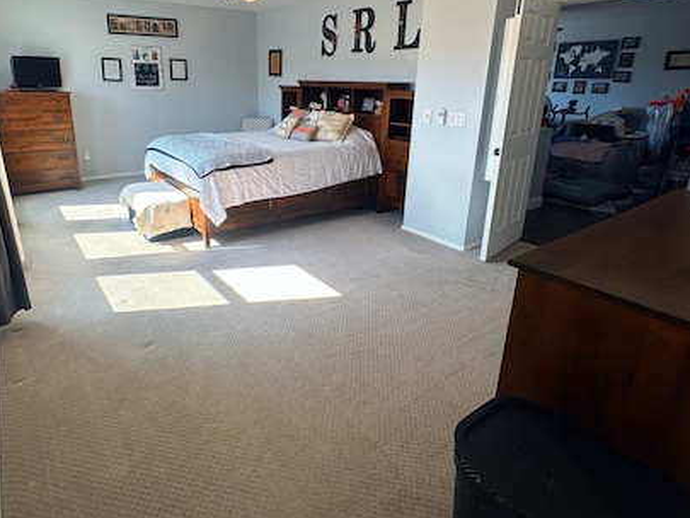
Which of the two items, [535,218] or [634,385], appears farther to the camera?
[535,218]

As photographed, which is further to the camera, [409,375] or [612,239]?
[409,375]

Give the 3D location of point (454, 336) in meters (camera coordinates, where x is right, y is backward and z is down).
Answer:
(0.61, -2.72, 0.43)

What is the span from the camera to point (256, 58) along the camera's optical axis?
6.45m

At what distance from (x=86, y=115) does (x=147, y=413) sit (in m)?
4.81

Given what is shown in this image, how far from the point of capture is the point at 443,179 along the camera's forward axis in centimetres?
394

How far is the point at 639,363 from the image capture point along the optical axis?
1280 mm

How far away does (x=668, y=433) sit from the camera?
1290 millimetres

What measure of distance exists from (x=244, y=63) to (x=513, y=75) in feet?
14.9

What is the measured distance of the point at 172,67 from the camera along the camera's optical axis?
5678 millimetres

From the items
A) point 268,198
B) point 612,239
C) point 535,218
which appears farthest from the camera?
point 535,218

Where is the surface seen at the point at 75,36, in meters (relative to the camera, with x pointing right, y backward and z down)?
(-3.36, -4.78, -2.77)

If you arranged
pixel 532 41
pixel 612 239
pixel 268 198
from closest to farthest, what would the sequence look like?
1. pixel 612 239
2. pixel 532 41
3. pixel 268 198

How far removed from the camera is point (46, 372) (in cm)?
211

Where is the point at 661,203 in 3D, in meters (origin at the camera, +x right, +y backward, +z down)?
(1.43, -2.18, -0.28)

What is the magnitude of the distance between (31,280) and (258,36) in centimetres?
504

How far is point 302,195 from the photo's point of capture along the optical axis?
428cm

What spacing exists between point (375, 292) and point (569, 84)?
733cm

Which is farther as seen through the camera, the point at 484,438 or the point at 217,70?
the point at 217,70

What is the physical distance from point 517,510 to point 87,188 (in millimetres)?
5671

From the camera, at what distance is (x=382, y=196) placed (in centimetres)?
484

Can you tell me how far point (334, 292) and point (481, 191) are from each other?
5.41 feet

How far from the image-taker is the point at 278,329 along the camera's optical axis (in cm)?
263
